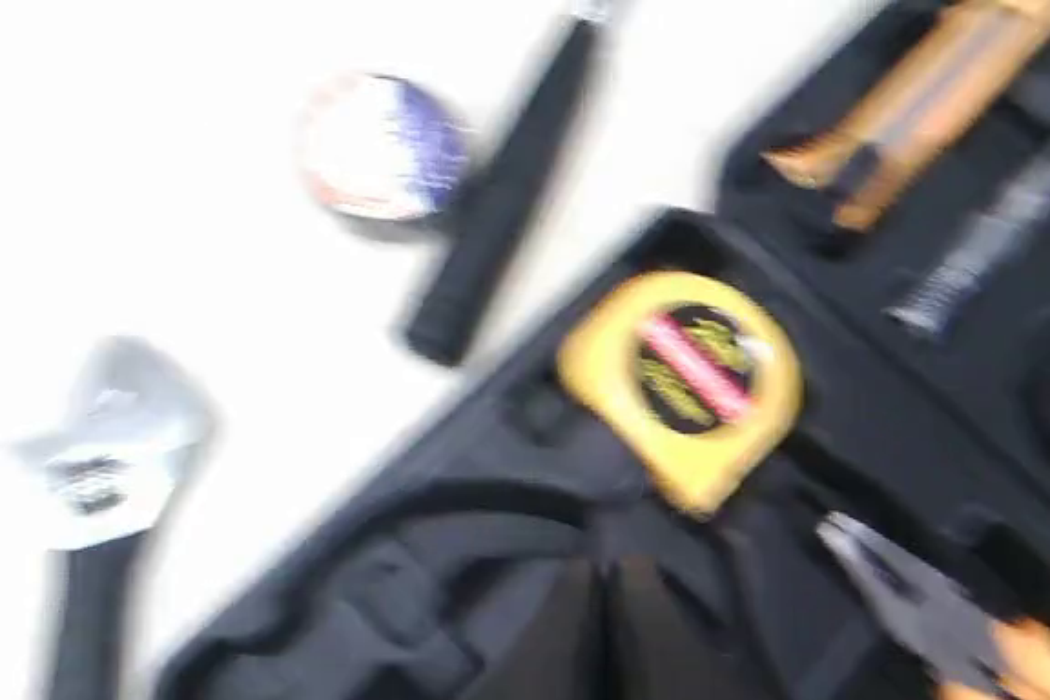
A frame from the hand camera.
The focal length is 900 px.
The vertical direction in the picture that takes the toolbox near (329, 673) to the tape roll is up.
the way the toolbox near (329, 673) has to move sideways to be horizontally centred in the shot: right.
